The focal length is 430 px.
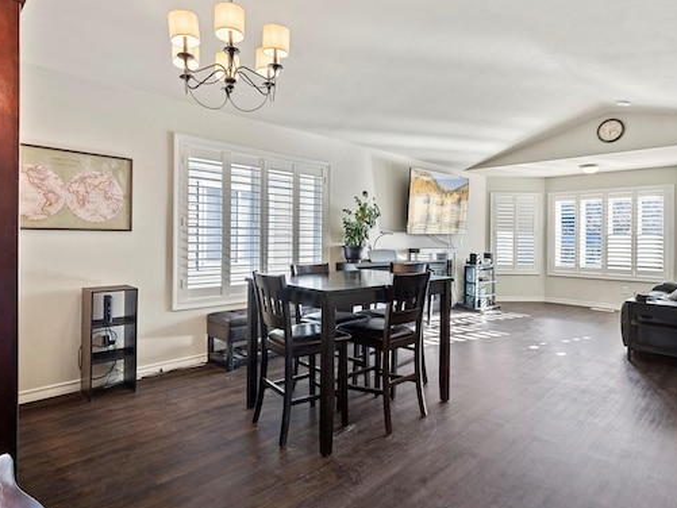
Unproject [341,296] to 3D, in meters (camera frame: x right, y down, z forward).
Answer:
(0.02, 0.25, 2.56)

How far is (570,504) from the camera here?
2.00 meters

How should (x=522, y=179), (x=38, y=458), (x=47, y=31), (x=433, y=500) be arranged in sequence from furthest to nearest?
(x=522, y=179)
(x=47, y=31)
(x=38, y=458)
(x=433, y=500)

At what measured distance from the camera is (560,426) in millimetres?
2813

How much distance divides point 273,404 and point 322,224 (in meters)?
2.59

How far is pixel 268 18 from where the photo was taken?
3.02 metres

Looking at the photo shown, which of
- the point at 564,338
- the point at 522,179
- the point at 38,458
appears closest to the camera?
the point at 38,458

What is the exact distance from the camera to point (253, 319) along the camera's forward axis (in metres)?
3.12

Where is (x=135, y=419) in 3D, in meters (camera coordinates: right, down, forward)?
(-1.36, 1.11, 2.96)

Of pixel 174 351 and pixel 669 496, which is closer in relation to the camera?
pixel 669 496

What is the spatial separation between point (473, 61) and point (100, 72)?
10.4ft

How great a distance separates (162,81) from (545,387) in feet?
13.4

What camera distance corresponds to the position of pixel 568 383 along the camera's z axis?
3.64 metres

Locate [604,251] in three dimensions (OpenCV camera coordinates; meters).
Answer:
(4.78, -0.04, 7.60)

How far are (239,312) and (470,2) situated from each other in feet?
11.0

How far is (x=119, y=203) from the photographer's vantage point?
367cm

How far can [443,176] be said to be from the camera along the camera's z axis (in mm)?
6883

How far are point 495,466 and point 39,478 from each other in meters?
2.35

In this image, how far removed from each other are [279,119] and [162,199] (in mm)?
1520

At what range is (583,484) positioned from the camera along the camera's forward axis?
7.07 ft

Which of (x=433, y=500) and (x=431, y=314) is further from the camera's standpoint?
(x=431, y=314)

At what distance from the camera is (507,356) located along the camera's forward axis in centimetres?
447

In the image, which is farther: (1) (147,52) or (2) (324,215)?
(2) (324,215)
